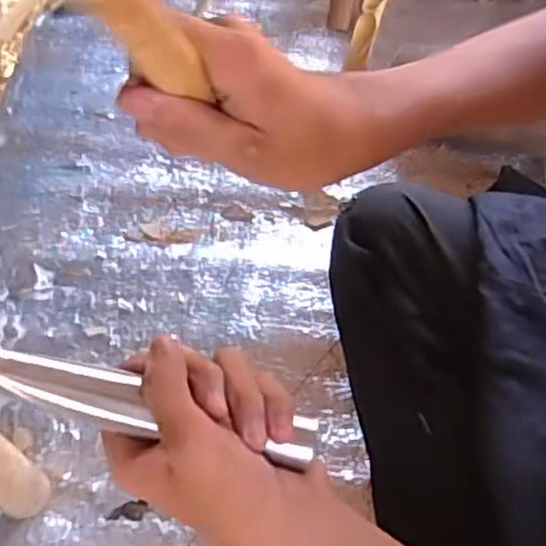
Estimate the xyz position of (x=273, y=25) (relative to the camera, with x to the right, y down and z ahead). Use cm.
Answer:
(-0.1, -38.0, 101.6)

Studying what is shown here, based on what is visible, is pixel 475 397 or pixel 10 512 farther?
pixel 10 512

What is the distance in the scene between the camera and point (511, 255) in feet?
1.978

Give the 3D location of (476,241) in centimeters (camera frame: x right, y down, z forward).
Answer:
(18.8, -2.8, 61.5)

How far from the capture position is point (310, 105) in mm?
320

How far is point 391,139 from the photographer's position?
1.198 feet

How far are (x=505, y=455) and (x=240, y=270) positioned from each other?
410mm

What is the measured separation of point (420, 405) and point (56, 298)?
1.576 ft

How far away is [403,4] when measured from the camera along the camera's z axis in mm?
1001

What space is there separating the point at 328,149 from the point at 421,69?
0.331ft

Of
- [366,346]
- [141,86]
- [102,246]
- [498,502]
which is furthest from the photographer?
[102,246]

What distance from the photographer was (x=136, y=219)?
91.7 centimetres

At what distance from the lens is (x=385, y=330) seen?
0.668m

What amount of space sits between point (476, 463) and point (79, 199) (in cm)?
61.5

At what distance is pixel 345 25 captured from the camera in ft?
3.436

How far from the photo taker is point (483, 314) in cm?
57.5

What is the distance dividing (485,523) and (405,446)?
0.127m

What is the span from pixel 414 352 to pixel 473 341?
0.225ft

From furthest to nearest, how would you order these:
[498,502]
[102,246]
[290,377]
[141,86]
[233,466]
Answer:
[102,246] → [290,377] → [498,502] → [233,466] → [141,86]

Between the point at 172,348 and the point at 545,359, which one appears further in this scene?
the point at 545,359

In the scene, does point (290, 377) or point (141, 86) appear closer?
point (141, 86)

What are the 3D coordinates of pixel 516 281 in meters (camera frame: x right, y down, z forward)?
(0.216, 0.007, 0.590)

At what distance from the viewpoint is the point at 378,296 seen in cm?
66.6
